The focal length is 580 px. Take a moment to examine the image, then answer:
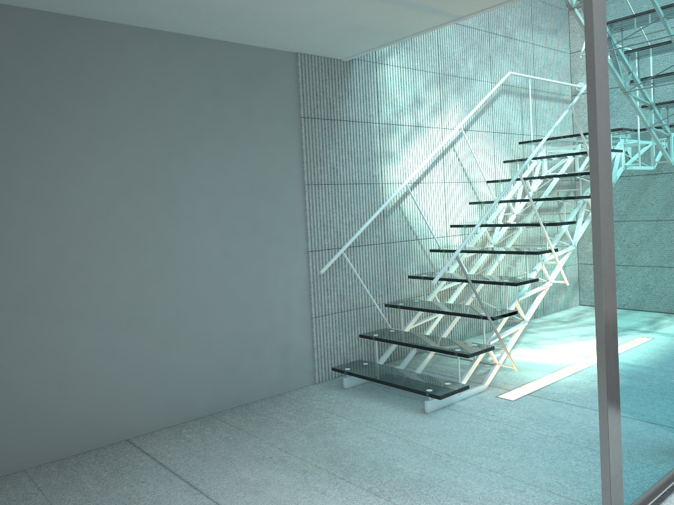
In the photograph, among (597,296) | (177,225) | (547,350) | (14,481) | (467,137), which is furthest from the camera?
(467,137)

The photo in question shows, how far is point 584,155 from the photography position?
4.27 meters

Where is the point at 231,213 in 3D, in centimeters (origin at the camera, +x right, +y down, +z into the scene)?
(-58, -10, 319)

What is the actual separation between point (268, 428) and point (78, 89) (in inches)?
72.3

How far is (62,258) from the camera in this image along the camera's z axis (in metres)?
2.63

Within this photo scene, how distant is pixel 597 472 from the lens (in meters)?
2.22

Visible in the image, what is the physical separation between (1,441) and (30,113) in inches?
55.5

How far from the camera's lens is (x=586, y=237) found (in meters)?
5.57

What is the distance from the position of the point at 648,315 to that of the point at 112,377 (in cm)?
230

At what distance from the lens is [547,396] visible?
3.10 m

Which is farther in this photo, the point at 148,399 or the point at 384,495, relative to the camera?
the point at 148,399

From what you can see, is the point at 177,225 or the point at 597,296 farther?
the point at 177,225

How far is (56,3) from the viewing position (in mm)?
2510

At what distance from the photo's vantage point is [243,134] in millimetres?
3242

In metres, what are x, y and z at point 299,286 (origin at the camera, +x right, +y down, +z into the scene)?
(-0.23, 0.32, 3.49)

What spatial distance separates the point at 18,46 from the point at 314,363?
7.47ft

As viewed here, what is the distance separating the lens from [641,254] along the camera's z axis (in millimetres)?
1945

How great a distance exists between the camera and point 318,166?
3.57 meters

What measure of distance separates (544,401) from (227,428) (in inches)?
64.1

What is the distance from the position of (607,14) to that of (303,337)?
2.39 meters

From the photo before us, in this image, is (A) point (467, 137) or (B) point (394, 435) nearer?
(B) point (394, 435)

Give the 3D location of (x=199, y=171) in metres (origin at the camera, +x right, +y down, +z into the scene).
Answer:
(-0.73, -0.32, 3.07)

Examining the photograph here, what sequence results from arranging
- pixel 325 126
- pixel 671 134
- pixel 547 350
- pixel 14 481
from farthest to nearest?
pixel 547 350 > pixel 325 126 > pixel 14 481 > pixel 671 134
